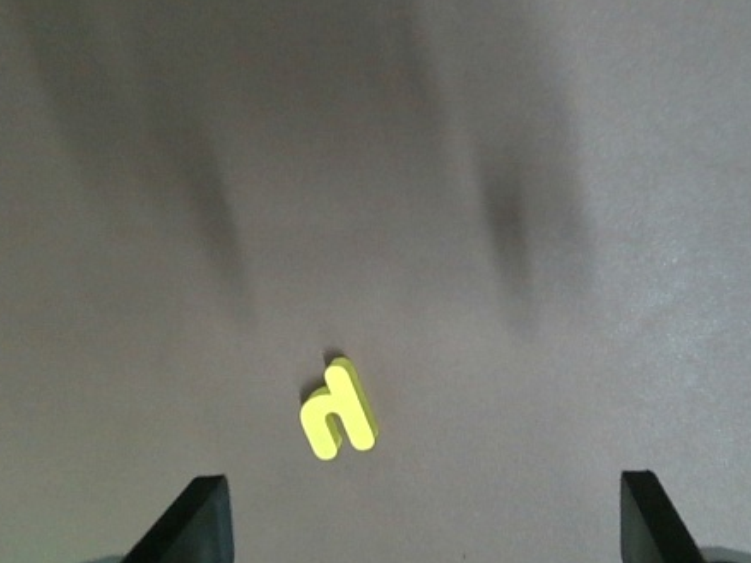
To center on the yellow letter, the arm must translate left.
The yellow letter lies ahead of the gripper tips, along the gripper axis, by 6.4 cm.
